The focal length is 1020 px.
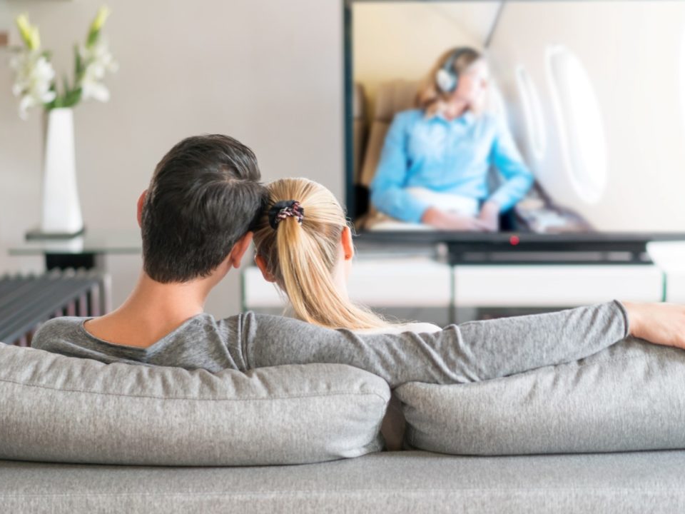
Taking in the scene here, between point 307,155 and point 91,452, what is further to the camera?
point 307,155

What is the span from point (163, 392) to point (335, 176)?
292cm

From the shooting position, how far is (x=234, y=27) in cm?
404

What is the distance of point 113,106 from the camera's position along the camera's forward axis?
411 centimetres

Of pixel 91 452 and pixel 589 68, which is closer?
pixel 91 452

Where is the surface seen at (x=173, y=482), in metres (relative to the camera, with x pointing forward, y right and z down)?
(1.19, -0.20, 0.26)

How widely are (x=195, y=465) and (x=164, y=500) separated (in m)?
0.07

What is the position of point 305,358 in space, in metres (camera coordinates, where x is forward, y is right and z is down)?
(1.32, -0.05, 0.13)

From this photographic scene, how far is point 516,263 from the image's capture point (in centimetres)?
379

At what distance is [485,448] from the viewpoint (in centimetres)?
126

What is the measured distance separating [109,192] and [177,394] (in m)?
3.05

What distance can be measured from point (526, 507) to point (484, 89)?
2.75m

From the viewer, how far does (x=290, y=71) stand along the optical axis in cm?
406

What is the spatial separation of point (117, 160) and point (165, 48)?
0.49 metres

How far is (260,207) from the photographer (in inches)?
59.9

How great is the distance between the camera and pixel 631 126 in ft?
12.2

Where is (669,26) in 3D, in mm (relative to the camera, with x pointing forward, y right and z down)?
(3636, 1171, -826)

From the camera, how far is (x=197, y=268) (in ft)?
4.83

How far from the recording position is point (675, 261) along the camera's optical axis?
379cm

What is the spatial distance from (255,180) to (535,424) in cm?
56

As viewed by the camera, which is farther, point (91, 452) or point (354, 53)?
point (354, 53)
